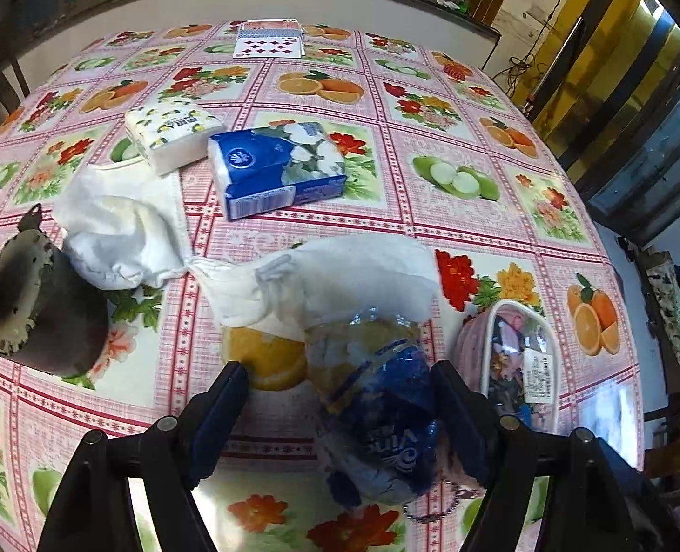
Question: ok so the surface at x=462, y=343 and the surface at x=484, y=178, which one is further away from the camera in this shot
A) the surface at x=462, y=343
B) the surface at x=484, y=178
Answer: B

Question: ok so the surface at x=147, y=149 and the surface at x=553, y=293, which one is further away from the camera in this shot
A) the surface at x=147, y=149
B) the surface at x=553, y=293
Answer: B

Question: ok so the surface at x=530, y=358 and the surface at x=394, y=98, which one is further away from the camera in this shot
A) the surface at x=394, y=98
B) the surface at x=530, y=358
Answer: A

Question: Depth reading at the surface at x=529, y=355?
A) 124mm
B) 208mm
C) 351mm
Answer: A

